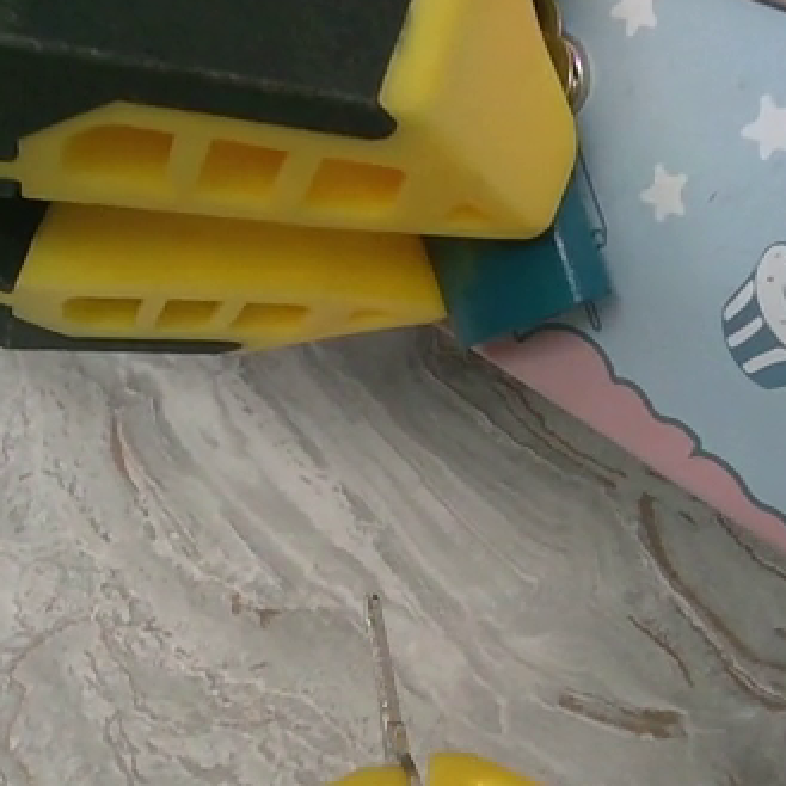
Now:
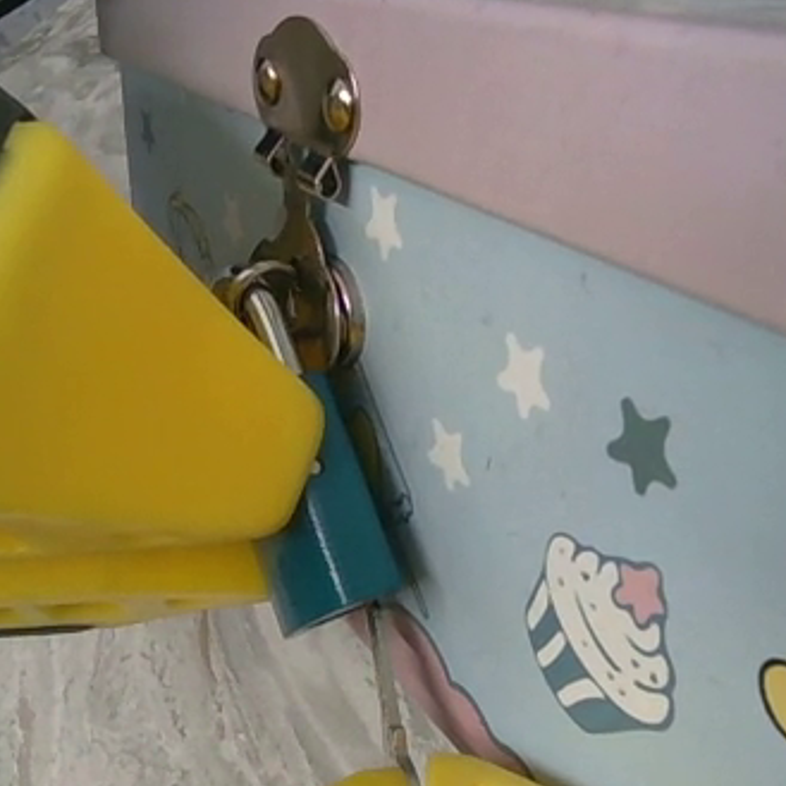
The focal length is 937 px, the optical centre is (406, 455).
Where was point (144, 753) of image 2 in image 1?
[63, 559]
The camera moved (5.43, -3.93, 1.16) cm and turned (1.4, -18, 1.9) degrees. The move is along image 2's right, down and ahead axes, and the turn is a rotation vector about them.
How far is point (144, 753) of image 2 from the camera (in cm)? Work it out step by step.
Match in image 1: (63, 559)
Lens distortion: small
With the camera's turn undone = (63, 559) rotated by (-1.4, 18, -1.9) degrees = (375, 581)
Parallax in x = 375 - 144 = 231 px
Pixels from centre = 375 - 406 = -31 px
Depth = (focal length * move right - pixels from centre * move ahead) / parallax = (937 * 5.43 - (-31) * 1.16) / 231 = (5087.91 - (-35.96)) / 231 = 5123.87 / 231 = 22.2 cm
